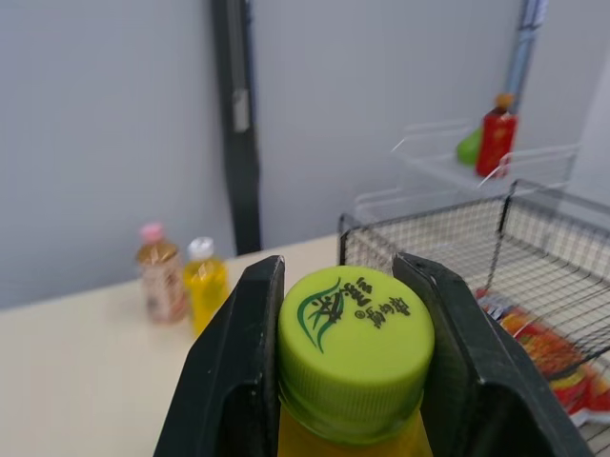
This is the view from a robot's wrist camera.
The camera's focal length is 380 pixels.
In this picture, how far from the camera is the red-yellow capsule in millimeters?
I can't find the red-yellow capsule in this picture.
what depth is the lime cap at
I need it in millimeters.
73 mm.
